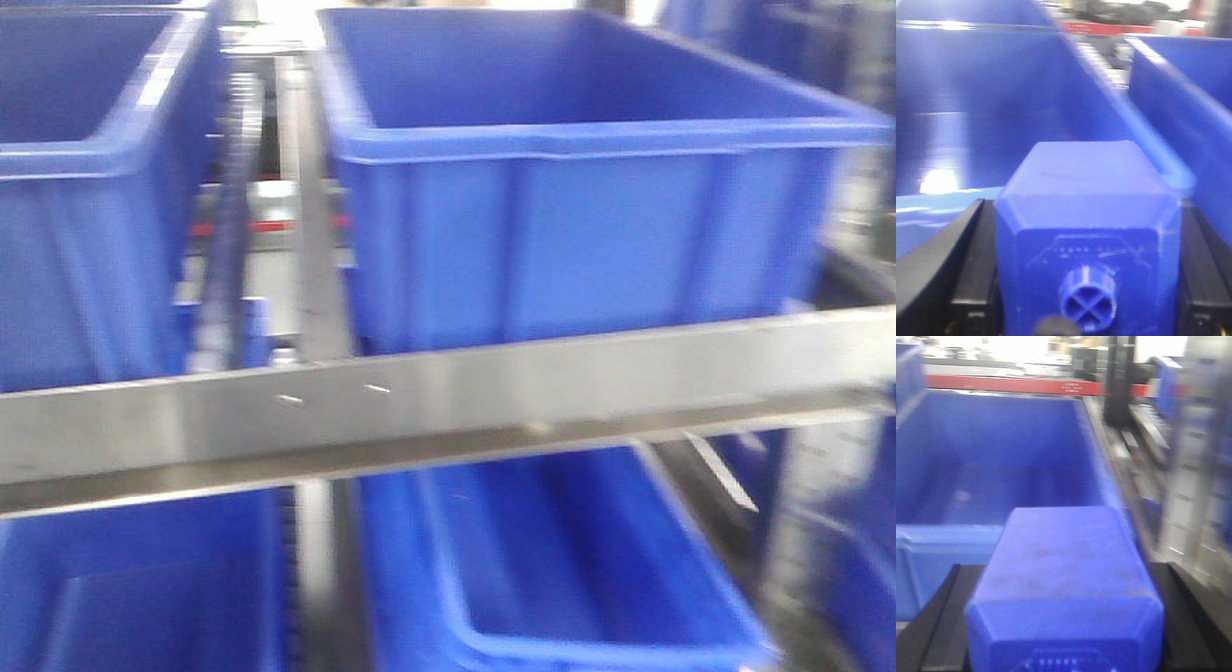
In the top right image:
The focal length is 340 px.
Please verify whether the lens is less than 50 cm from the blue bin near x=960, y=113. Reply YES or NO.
NO
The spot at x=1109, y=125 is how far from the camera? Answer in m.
0.471
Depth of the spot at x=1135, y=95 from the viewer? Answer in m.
0.681
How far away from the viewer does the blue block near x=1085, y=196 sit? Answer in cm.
8.3
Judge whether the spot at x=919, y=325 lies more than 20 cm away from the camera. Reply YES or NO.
NO
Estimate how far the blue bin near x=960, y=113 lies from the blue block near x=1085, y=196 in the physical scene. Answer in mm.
678
